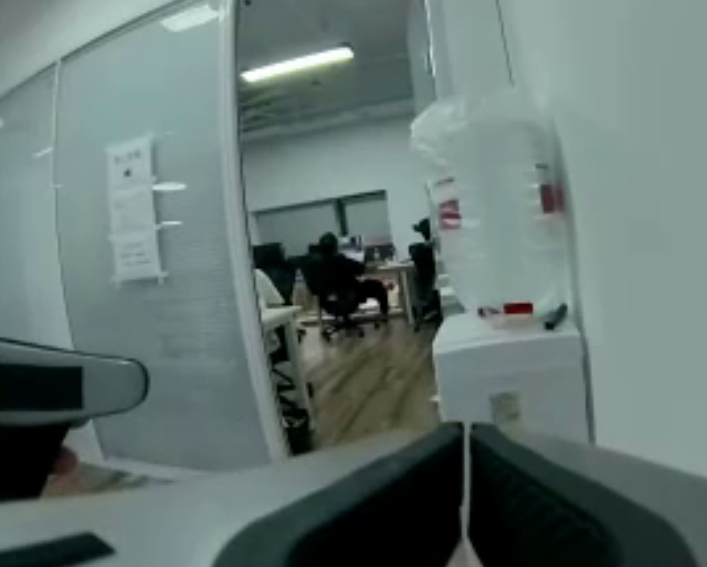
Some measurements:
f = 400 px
point-to-point distance point 465,336–the dispenser @ 505,362	93 mm
point-to-point distance point 534,425–point 655,251	497 mm
point-to-point distance point 462,259–point 615,249	352 mm
point-to-point distance point 267,193–point 534,207	4370 mm
distant one of point 615,249, the dispenser @ 505,362	The dispenser @ 505,362
range to point 462,259	737 mm
viewer distance to point 534,425	680 mm
lens-to-point 534,207 distance	666 mm
